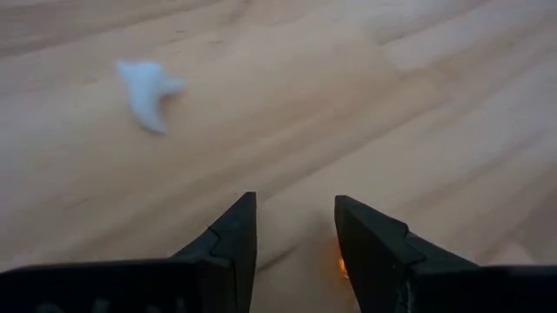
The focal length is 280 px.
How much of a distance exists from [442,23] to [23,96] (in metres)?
0.204

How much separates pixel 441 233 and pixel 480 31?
0.422 feet

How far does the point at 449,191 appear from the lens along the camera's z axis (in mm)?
120

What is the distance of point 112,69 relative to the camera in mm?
113

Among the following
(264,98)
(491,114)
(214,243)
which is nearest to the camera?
(214,243)

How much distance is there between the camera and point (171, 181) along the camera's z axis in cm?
10.1

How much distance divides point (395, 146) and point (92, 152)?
0.120 meters

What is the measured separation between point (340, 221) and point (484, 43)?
0.479 feet

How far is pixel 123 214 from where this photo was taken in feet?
0.309

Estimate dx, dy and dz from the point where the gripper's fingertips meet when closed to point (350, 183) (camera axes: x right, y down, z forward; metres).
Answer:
(0.018, -0.009, 0.004)

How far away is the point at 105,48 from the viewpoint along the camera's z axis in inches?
4.58

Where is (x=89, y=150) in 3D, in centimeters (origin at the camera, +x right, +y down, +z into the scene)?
(-6.8, -0.3, 10.0)

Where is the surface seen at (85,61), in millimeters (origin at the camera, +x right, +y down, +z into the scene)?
(-79, -39, 113)

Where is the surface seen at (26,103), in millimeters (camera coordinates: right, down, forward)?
(-93, -20, 102)

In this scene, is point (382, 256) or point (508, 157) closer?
point (382, 256)

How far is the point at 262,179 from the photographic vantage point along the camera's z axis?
10.8 cm

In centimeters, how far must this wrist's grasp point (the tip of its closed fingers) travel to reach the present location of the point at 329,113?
4.3

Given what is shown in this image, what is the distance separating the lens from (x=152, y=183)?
10.0 cm

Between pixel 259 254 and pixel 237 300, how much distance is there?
0.103 ft

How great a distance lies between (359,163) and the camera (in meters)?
0.118

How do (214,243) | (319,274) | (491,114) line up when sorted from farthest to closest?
(491,114), (319,274), (214,243)

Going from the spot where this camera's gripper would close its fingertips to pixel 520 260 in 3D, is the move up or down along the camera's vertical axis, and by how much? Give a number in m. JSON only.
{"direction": "down", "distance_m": 0.022}

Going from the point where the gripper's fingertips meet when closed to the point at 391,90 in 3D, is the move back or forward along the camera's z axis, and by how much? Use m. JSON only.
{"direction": "forward", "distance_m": 0.026}

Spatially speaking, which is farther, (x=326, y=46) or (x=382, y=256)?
(x=326, y=46)

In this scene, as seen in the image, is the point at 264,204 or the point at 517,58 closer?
the point at 264,204

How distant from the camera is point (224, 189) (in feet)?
0.340
